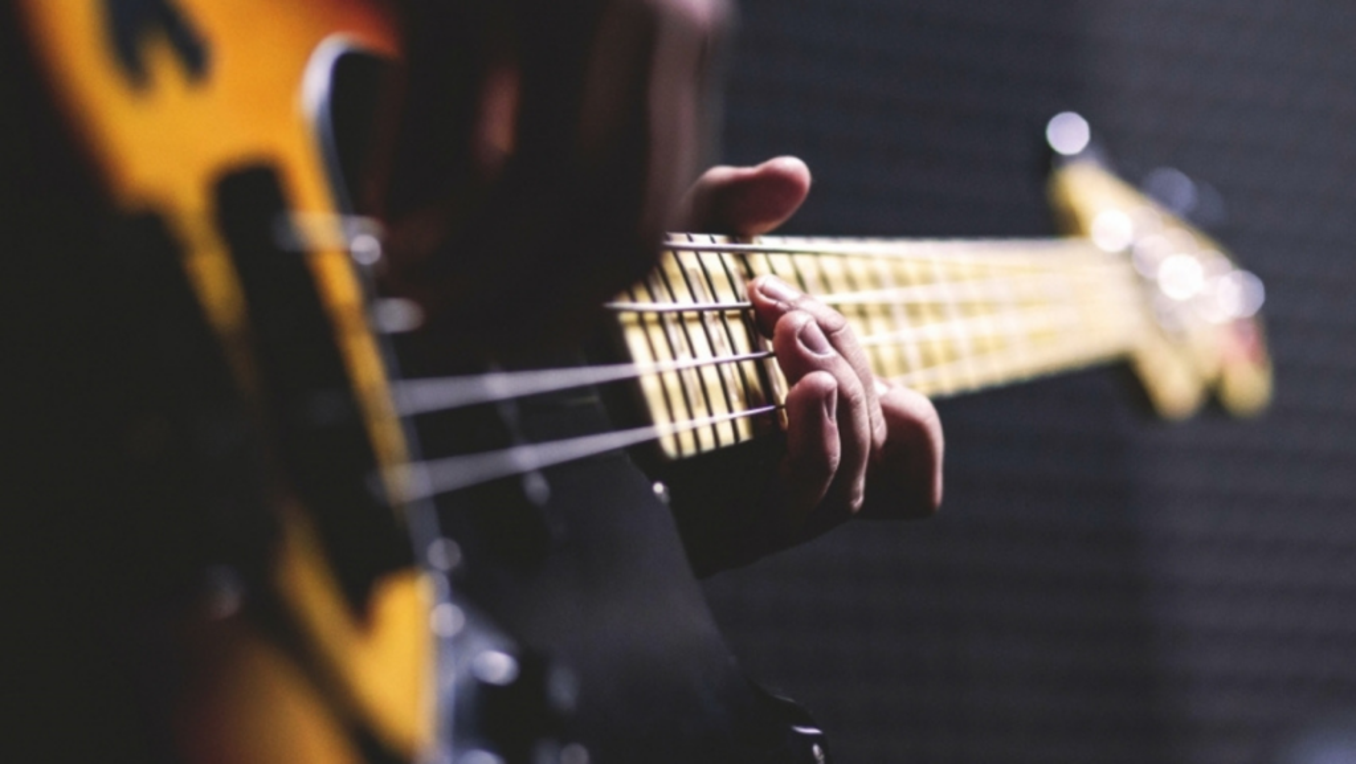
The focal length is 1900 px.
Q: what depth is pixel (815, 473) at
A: 55.9 centimeters
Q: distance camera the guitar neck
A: 65.8 centimeters
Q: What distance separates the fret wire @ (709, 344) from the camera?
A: 54.8 centimeters
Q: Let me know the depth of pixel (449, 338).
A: 44.6 centimeters
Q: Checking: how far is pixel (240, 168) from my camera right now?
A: 42.1 centimeters
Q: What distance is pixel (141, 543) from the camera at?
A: 40.0 centimeters
